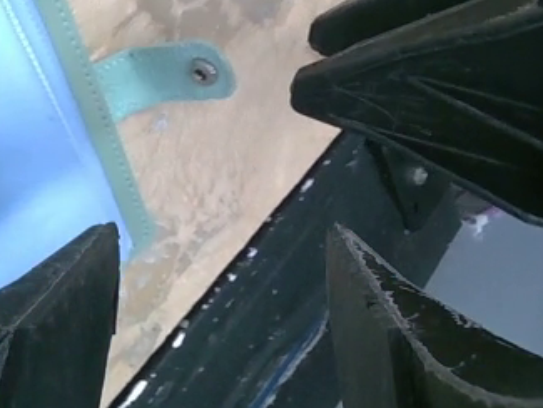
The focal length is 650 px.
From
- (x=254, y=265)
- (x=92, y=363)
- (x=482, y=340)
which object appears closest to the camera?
(x=482, y=340)

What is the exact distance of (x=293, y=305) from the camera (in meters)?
0.301

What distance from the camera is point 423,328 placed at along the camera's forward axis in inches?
3.56

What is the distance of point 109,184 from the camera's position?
20.4 centimetres

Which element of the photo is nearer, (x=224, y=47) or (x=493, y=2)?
(x=493, y=2)

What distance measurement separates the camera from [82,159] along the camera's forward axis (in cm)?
19.3

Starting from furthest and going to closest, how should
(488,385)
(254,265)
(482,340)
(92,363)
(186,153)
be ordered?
(254,265) → (186,153) → (92,363) → (482,340) → (488,385)

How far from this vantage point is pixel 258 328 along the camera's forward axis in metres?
0.286

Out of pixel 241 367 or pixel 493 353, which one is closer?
pixel 493 353

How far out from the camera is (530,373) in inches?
2.85

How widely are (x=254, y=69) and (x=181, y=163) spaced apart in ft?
0.168

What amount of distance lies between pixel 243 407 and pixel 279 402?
0.022 metres

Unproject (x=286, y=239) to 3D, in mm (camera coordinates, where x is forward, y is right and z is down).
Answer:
(291, 6, 15)

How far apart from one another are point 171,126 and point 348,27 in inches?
2.90

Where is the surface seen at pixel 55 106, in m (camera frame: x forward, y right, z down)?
(0.180, -0.061, -0.028)

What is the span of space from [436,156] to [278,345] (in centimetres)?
14.5

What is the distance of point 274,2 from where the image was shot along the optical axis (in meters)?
0.260

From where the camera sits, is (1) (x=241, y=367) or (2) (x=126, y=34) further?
(1) (x=241, y=367)

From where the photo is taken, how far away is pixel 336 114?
0.610 feet

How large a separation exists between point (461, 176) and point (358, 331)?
0.284ft

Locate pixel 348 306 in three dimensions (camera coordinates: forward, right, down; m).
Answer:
(0.118, 0.013, 0.018)

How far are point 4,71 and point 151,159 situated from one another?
7.2 centimetres

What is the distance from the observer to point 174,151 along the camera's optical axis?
9.31 inches
